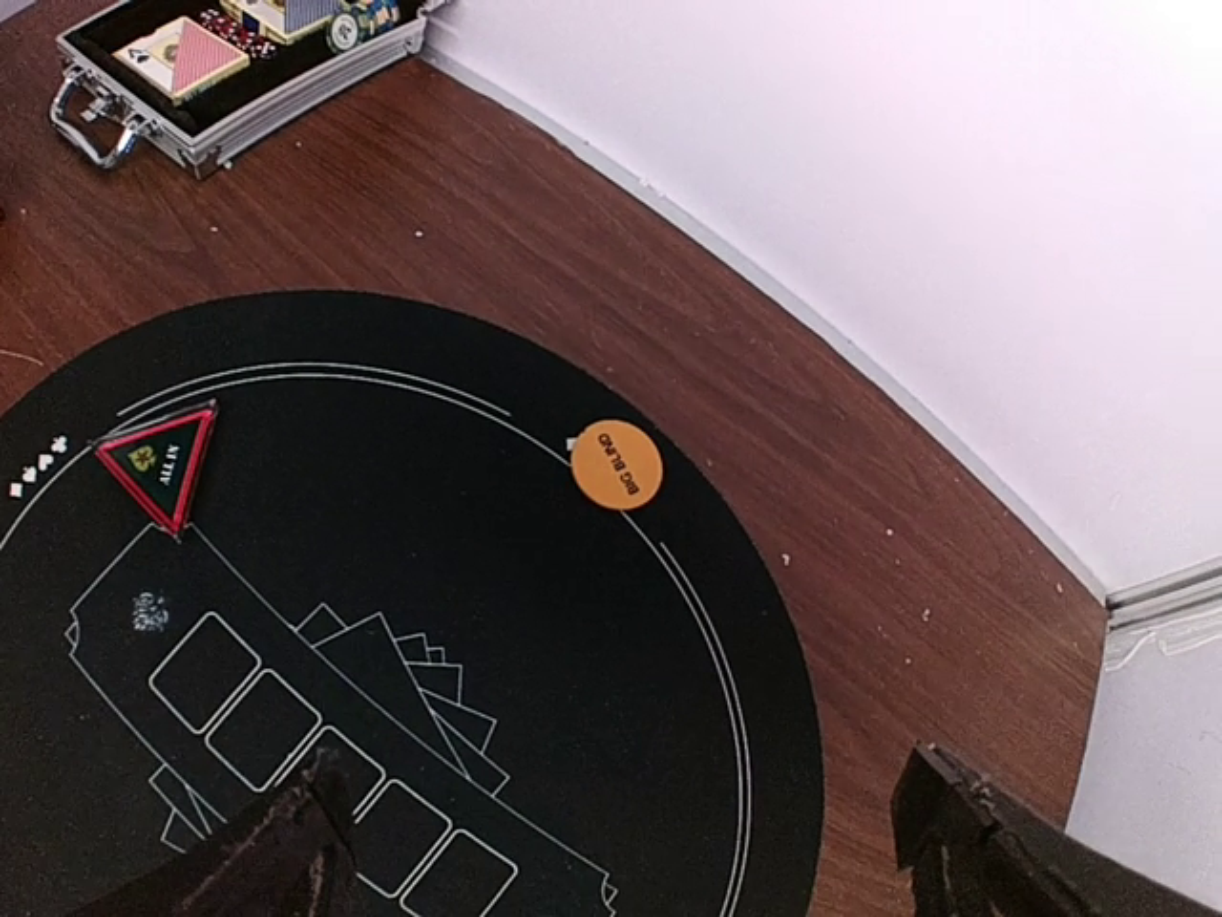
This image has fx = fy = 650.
- What distance is there between the red triangle marker @ 155,459 and the orange disc @ 617,459?
- 0.230 metres
- Exceeds 0.1 metres in width: the orange disc @ 617,459?
- no
